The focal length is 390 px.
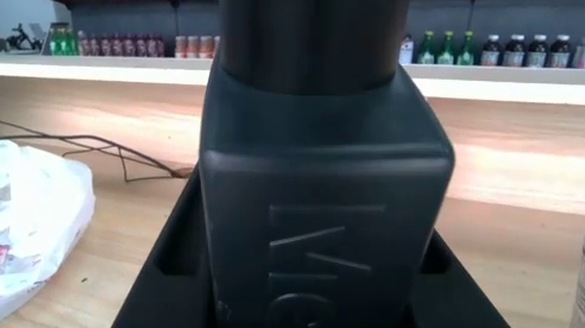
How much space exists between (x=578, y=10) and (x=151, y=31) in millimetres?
2040

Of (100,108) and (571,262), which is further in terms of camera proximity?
(100,108)

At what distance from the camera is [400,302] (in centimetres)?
7.1

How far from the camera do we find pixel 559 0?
5.635 feet

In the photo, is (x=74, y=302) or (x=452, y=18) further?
(x=452, y=18)

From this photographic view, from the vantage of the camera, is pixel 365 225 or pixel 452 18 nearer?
pixel 365 225

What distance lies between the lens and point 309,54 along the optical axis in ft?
0.20

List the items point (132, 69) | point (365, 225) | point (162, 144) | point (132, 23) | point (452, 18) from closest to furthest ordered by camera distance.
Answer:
point (365, 225) → point (132, 69) → point (162, 144) → point (452, 18) → point (132, 23)

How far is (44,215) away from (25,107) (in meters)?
0.46

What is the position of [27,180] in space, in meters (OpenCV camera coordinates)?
(-0.317, 0.019, 0.441)

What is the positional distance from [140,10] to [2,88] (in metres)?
1.62

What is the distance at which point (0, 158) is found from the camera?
18.41 inches

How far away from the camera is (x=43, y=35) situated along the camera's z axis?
2553 mm

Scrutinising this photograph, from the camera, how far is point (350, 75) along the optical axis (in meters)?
0.06

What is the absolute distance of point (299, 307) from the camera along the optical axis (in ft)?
0.23

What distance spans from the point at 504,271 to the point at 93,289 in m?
0.41

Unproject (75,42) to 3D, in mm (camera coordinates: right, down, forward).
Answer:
(-1209, -680, 2091)

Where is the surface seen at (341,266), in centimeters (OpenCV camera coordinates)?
(0.8, 1.7, 6.5)

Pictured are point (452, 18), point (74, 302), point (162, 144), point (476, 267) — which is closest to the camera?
point (74, 302)

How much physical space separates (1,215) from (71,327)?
0.780 ft

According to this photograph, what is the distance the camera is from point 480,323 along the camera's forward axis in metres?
0.07

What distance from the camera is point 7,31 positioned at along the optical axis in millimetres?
2637

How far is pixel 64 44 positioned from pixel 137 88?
1.80 metres
